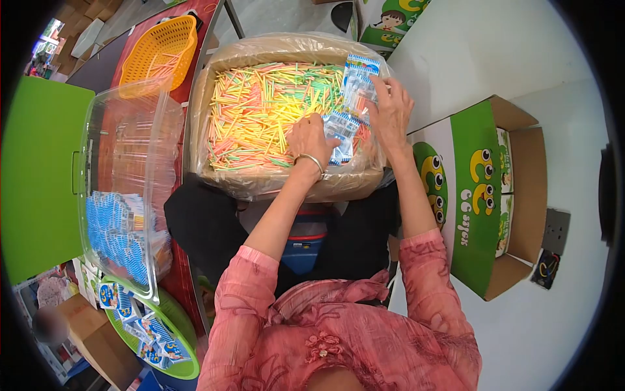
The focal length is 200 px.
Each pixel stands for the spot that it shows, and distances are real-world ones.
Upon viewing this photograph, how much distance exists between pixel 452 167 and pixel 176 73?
1.882 ft

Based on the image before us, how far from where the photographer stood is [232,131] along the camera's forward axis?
416 mm

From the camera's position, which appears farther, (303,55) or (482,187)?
(303,55)

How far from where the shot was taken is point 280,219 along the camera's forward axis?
30.8 centimetres

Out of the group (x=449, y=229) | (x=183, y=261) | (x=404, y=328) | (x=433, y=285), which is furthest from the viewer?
(x=183, y=261)

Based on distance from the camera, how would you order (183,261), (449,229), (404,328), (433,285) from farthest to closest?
(183,261), (449,229), (433,285), (404,328)

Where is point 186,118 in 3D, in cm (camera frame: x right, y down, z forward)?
(-26.7, -17.2, 36.7)

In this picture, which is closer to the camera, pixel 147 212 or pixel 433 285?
pixel 433 285

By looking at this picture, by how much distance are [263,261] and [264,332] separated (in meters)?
0.12

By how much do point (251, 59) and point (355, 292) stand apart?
1.801 ft

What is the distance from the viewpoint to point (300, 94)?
428mm

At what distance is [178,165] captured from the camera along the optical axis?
388 millimetres

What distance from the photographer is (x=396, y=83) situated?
0.31 m

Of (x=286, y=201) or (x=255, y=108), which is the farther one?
(x=255, y=108)

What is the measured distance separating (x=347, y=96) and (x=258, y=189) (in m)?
0.28

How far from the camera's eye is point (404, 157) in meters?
0.32

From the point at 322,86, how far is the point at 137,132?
0.49 m

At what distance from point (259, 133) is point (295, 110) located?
0.10 meters

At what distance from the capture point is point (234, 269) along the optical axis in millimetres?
275

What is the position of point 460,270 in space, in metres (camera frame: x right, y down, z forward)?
(0.271, 0.131, 0.261)

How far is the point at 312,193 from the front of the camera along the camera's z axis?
1.457 ft

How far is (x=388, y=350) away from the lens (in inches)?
6.96

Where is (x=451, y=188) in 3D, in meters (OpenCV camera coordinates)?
(0.266, -0.014, 0.301)
